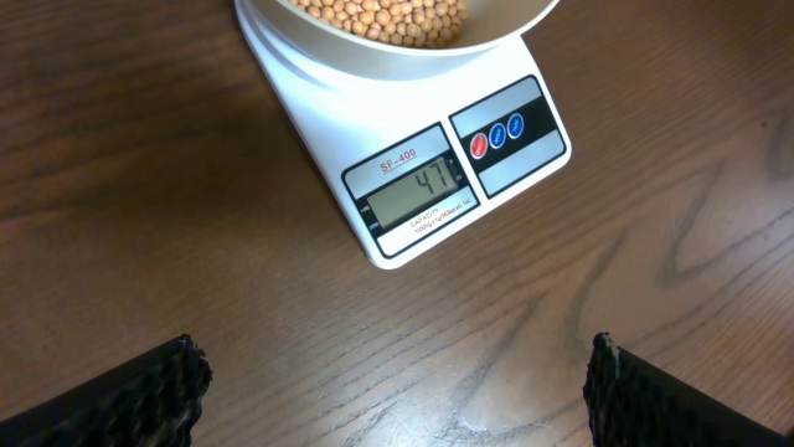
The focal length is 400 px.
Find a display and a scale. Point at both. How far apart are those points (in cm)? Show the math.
Display: at (428, 184), depth ~ 23.1 cm
Scale: at (431, 147), depth ~ 23.2 cm
Gap in the image plane ~ 2.2 cm
Depth gap = 23.2 - 23.1 = 0.1 cm
Total distance = sqrt(gap in the image plane**2 + depth gap**2) = sqrt(2.2**2 + 0.1**2) = 2.2 cm
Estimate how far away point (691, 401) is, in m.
0.07
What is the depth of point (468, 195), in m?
0.24
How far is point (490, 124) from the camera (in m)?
0.24
